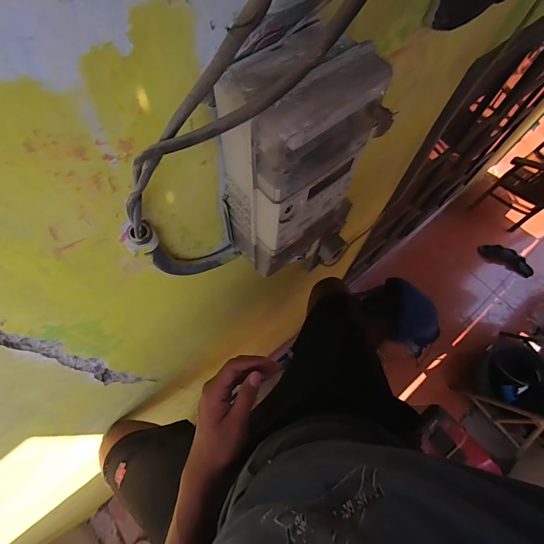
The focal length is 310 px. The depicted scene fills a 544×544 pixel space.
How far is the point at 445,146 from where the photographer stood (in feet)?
3.80

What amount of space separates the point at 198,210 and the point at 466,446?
156.1 cm

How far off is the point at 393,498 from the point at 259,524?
11.5 cm

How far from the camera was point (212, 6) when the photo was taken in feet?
0.70

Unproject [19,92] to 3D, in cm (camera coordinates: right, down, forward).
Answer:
(-14.6, -10.4, 18.0)

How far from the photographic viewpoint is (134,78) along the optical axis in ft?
0.70

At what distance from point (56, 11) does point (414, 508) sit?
0.37 m

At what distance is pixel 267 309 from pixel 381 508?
2.519 ft

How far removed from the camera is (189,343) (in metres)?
0.74

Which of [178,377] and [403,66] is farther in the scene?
[178,377]

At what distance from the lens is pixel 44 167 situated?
221 millimetres

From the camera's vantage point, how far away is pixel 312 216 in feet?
1.23

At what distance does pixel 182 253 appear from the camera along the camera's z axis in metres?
0.42

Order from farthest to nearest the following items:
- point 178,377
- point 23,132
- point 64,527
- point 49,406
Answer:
point 64,527, point 178,377, point 49,406, point 23,132

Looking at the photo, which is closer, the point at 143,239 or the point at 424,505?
the point at 424,505

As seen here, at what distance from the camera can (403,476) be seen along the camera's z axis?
24.4cm

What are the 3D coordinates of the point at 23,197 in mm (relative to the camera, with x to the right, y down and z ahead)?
(-181, -54, 226)

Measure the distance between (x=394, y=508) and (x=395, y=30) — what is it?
0.49 meters

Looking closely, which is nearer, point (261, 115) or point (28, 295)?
point (261, 115)

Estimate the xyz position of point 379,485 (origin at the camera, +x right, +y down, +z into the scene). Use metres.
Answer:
(0.085, 0.168, 0.244)

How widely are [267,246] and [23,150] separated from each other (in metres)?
0.24

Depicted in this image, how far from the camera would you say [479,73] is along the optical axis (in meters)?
0.65

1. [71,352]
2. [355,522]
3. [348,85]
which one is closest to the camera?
[355,522]
